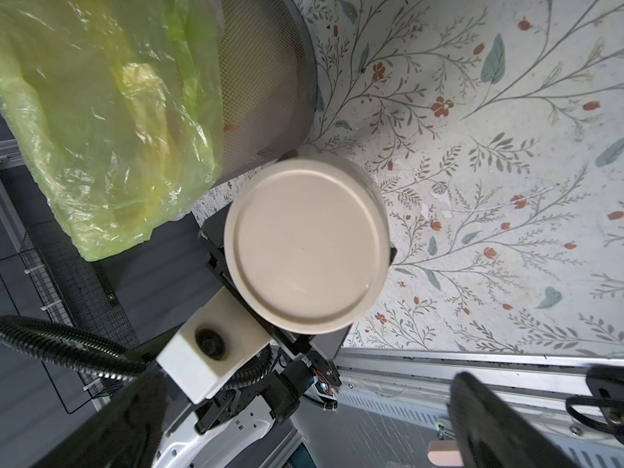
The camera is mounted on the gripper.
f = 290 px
I need to know whether the lid is less than 0.03 metres from the hand's fingertips. Format: JSON -> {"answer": false}
Horizontally speaking, is the bin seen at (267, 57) right of the tool tip? Format: JSON -> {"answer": false}
How far ahead of the fingertips is the bin, measured along the gripper's pointing direction? Use m. No need to be exact. Format: JSON -> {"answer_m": 0.29}
Say whether I should move up or down, in my camera's view, to point at the bin. Format: JSON -> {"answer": "up"}
